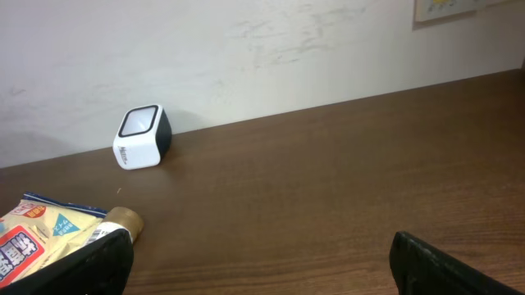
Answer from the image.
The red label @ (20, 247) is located 12.8 inches from the end effector's fingertips.
